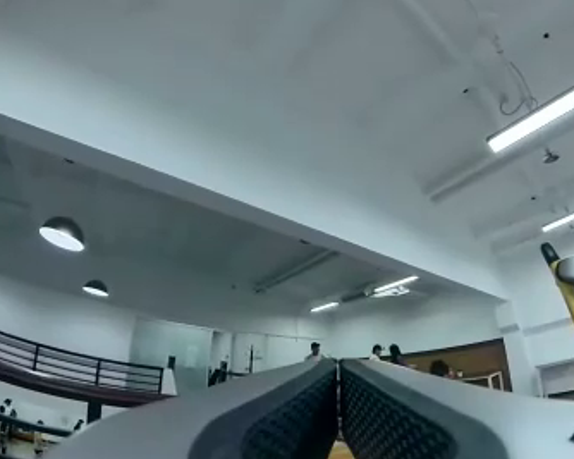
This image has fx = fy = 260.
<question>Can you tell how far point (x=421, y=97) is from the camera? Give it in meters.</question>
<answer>2.416 m.</answer>
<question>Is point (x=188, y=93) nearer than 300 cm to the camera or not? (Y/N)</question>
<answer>Y.</answer>
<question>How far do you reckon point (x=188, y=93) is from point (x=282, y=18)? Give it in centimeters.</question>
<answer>111.6 cm.</answer>
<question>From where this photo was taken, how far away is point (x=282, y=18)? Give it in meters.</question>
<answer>1.981 m.</answer>
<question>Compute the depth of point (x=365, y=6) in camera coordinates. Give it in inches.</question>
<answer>70.7 in.</answer>
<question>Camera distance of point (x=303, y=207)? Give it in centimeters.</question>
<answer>192.7 cm.</answer>
